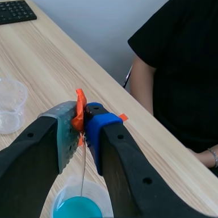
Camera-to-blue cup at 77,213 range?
374 mm
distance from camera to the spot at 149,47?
719 mm
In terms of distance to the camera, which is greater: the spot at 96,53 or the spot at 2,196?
The spot at 96,53
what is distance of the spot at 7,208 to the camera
69 mm
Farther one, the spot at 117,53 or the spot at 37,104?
The spot at 117,53
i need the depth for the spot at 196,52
624 mm
